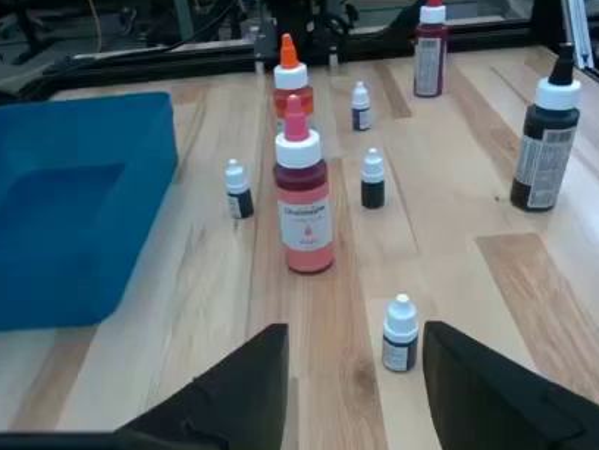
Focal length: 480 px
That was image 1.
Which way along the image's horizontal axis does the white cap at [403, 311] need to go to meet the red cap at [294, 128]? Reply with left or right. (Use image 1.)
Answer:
left
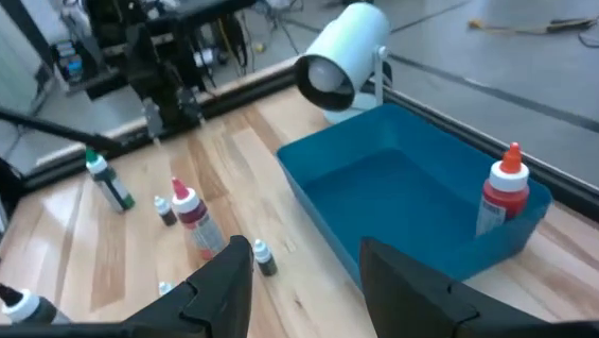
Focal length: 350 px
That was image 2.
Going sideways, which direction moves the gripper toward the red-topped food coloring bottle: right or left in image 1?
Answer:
left
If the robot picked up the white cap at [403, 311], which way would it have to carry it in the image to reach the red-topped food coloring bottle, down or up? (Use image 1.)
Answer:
up
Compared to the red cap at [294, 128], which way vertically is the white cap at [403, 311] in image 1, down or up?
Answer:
down
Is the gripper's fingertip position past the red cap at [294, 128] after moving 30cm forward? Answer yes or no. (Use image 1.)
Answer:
yes
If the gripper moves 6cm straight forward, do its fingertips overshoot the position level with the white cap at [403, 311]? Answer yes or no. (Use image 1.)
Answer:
no
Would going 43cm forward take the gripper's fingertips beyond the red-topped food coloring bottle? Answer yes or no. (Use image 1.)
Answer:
yes
